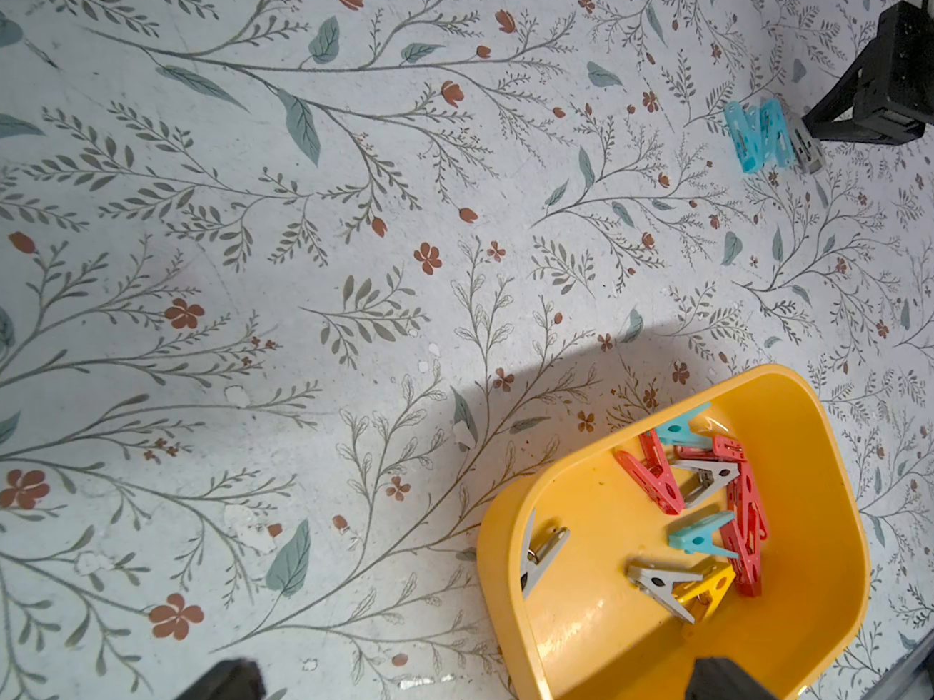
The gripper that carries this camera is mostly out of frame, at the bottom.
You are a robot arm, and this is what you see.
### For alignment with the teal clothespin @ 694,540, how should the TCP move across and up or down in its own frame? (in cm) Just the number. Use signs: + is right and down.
(13.4, 12.9)

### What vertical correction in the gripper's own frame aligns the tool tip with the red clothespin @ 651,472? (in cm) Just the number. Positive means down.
9.0

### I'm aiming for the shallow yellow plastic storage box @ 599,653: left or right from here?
right

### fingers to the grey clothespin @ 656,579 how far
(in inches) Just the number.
9.4

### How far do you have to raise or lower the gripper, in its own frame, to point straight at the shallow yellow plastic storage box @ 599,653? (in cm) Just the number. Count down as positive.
16.0

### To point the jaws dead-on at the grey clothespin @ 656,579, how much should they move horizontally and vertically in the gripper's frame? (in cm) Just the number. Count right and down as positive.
(10.3, 13.8)

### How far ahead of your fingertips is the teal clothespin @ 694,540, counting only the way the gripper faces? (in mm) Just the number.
188

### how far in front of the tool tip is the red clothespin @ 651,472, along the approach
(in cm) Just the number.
20.5

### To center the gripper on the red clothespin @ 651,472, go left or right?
right

